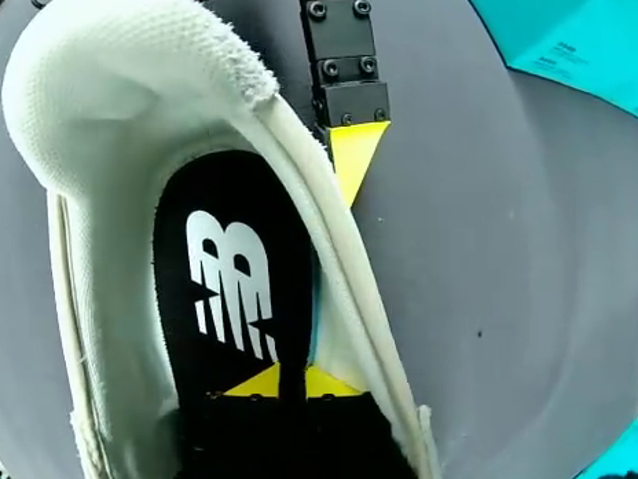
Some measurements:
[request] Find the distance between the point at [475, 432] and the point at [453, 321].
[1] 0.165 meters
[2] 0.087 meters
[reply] 2
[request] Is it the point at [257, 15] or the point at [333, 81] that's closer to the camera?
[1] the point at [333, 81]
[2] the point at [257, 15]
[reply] 1
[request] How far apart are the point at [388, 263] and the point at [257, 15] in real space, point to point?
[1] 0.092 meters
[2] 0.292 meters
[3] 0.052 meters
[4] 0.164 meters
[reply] 4
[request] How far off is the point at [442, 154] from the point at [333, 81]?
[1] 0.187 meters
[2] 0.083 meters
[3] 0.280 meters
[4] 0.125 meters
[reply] 2
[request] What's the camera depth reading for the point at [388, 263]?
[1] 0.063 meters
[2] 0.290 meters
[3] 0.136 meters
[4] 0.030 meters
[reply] 3
